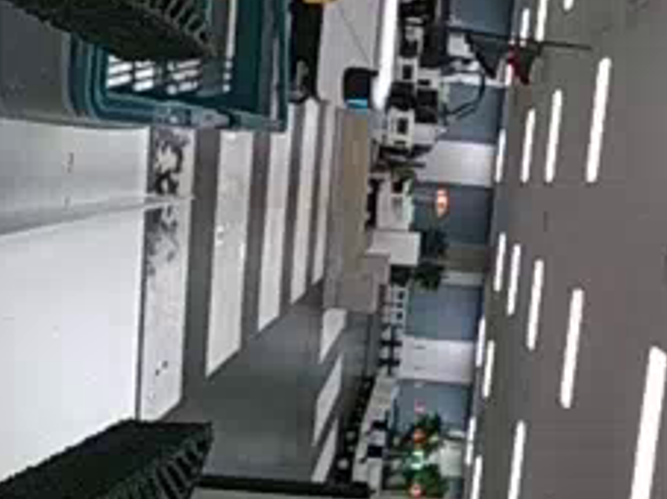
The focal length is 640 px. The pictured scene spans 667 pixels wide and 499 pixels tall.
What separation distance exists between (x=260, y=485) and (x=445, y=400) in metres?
10.439

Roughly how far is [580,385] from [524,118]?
6.119 m

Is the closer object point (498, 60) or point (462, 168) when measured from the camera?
point (498, 60)

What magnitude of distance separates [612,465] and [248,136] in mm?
3725

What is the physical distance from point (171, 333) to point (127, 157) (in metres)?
2.293

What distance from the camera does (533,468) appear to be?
756.6 centimetres

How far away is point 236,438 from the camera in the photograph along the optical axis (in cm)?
403.4

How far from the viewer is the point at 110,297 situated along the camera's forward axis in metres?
0.645

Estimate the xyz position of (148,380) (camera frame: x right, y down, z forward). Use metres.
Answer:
(-0.701, 0.510, 2.658)

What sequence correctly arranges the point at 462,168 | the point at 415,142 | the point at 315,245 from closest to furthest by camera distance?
the point at 315,245, the point at 415,142, the point at 462,168

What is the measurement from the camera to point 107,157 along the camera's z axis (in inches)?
24.11

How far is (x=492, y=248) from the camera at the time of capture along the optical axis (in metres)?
12.115

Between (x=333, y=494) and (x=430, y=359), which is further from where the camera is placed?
(x=430, y=359)

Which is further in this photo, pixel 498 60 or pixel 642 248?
pixel 498 60

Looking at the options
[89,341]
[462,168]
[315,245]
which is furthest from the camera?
[462,168]

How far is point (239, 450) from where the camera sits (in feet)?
13.491

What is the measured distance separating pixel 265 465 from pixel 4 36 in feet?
16.278

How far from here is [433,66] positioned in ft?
31.731

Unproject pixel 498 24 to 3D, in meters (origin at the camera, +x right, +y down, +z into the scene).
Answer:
(3.346, -4.593, 12.533)

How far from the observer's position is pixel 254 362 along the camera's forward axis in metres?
4.259

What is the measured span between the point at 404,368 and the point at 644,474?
9.101 m

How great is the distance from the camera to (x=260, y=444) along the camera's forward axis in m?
4.691

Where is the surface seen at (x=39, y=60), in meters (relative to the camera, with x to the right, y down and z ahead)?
(-0.106, -0.070, 0.257)
